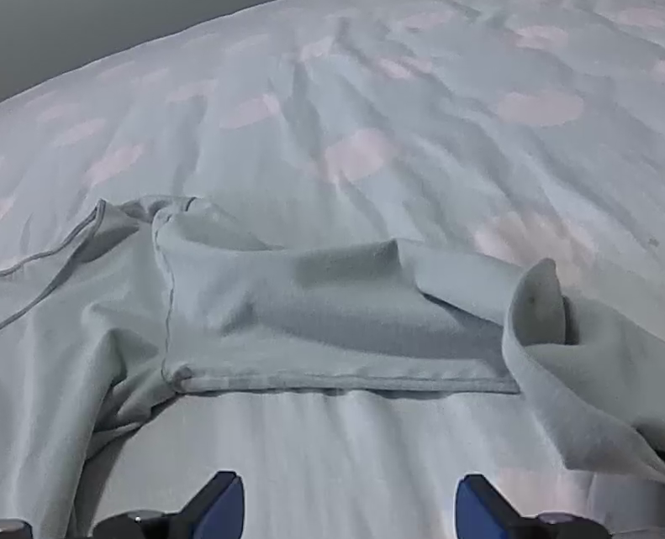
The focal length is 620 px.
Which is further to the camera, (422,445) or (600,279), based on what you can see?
(600,279)

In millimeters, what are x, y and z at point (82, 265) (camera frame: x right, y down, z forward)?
(-184, -6, 440)

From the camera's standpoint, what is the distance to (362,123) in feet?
1.679

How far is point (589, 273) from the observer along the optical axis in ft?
0.981

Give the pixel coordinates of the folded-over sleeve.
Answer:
(641,410)

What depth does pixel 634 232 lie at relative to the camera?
318 millimetres

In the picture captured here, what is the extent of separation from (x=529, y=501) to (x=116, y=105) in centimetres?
75.9

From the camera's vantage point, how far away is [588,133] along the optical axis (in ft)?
1.380

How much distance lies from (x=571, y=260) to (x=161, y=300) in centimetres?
23.6

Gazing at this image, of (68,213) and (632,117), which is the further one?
(68,213)

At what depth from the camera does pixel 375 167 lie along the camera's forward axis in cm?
44.3

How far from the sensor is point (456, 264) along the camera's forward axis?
0.275 m

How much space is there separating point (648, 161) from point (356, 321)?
0.232 metres

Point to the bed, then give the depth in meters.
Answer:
(448, 49), 0.624 meters

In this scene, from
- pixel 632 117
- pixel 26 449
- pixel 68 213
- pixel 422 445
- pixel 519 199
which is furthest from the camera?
pixel 68 213

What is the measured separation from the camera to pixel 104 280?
41.4 centimetres

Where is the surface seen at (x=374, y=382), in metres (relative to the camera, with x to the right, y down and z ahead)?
(0.018, 0.050, 0.273)

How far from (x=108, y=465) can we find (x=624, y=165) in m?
0.351

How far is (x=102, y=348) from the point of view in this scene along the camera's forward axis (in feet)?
1.070
